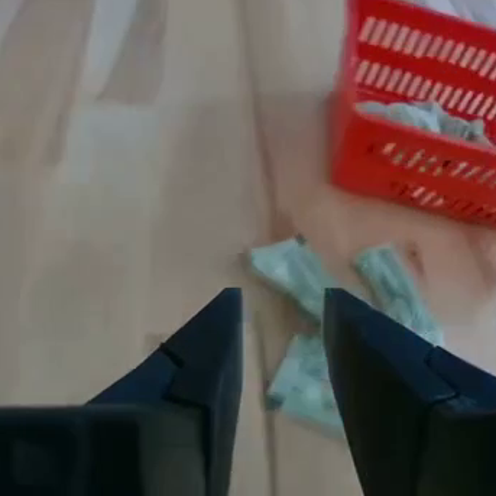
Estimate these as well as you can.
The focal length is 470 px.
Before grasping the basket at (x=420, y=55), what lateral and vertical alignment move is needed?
9.1 centimeters right / 5.7 centimeters up
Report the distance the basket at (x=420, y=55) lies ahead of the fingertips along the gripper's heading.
20.2 centimeters
